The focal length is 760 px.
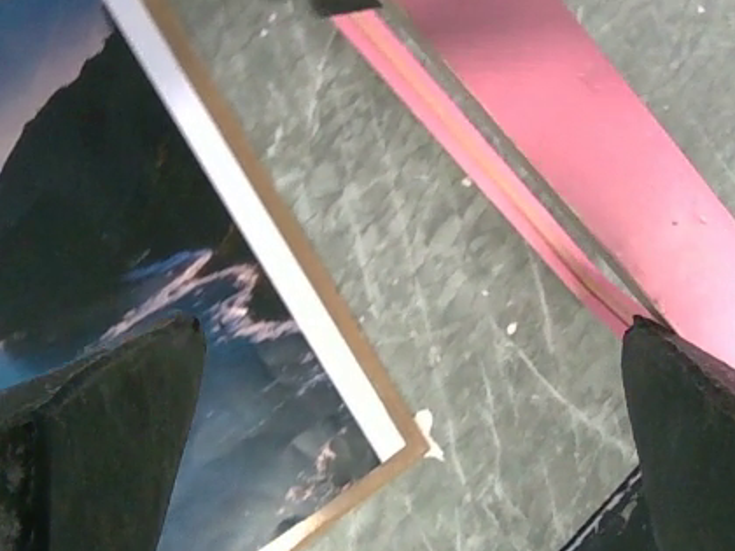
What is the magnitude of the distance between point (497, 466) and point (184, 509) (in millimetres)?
184

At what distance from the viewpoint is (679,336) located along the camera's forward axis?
0.124 metres

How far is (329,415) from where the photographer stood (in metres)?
0.427

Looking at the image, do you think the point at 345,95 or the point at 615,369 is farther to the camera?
the point at 615,369

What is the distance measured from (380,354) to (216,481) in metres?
0.112

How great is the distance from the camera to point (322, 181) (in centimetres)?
43.0

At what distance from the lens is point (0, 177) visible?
0.379m

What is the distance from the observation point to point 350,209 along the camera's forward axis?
0.435 metres

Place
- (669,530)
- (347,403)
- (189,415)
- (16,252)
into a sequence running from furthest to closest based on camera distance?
1. (347,403)
2. (16,252)
3. (189,415)
4. (669,530)

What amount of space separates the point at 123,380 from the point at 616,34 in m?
0.457

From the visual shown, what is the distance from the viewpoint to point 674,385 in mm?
113

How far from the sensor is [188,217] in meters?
0.404

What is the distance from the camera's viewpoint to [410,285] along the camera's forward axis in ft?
1.466

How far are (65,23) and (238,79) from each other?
0.088 meters

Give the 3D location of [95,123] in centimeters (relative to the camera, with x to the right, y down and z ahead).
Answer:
(-13.6, -7.7, 39.0)

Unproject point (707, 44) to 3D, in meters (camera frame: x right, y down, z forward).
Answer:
(0.242, -0.164, 0.508)

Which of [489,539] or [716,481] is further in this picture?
[489,539]

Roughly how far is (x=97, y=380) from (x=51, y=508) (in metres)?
0.019

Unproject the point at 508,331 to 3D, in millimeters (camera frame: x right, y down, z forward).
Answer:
(88, 35, 466)

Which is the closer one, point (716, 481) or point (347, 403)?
point (716, 481)

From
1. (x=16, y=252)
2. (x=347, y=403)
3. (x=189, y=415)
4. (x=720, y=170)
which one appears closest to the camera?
(x=189, y=415)

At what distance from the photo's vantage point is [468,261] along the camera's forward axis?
1.498 ft

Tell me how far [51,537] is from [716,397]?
86 mm
